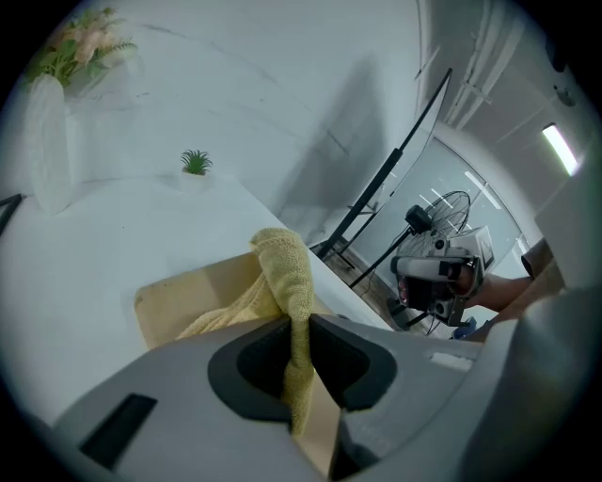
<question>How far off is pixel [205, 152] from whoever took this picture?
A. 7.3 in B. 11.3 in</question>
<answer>B</answer>
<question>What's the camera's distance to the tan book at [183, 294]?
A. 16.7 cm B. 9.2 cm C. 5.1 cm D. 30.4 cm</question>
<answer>B</answer>
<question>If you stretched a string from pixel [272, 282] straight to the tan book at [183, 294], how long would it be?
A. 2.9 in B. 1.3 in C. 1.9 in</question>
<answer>A</answer>
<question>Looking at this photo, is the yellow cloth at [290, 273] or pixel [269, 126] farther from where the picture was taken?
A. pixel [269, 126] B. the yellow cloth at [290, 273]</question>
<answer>A</answer>
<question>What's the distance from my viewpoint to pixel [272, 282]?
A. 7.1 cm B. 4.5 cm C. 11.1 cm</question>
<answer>C</answer>
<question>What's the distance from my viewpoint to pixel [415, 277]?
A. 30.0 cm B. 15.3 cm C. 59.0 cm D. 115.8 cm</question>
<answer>B</answer>
